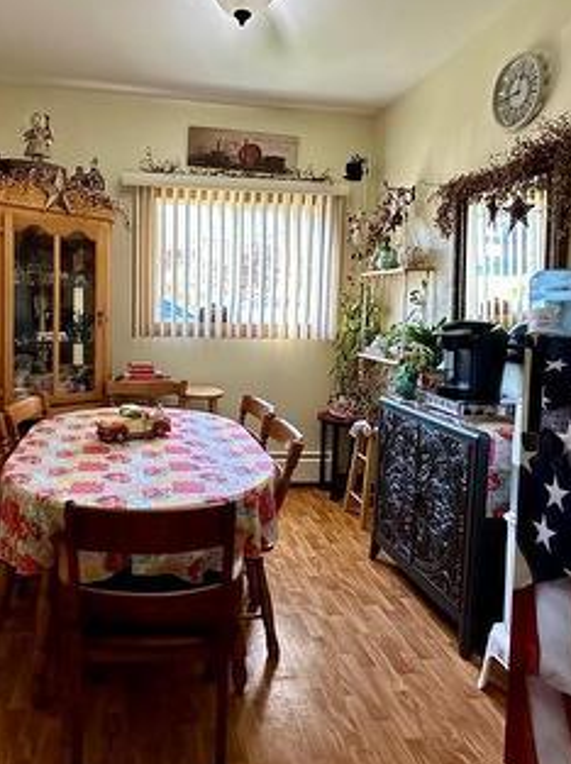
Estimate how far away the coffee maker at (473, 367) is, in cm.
238.3
